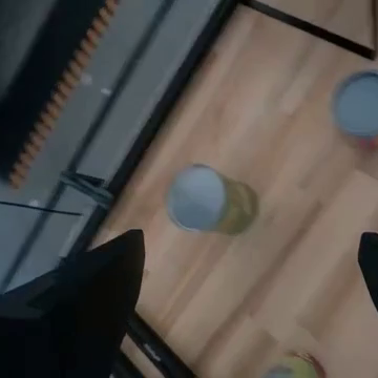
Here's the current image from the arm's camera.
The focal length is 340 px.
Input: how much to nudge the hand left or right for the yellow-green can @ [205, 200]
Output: Left: 34 millimeters.
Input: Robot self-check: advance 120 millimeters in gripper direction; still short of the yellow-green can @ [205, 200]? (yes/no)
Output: Yes.
